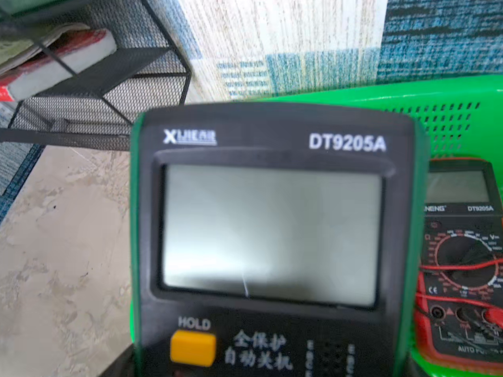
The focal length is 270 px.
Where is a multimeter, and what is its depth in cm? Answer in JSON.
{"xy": [278, 193], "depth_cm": 6.4}
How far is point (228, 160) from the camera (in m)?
0.065
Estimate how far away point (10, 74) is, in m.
0.250
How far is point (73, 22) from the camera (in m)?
0.334
